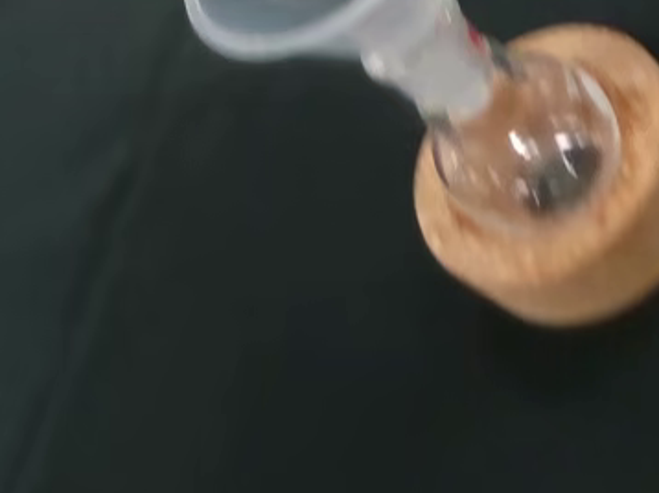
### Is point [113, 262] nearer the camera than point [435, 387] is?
nope

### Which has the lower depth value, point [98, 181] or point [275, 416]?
point [275, 416]

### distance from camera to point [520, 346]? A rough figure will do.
about 32 cm

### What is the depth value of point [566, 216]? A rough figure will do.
about 29 cm

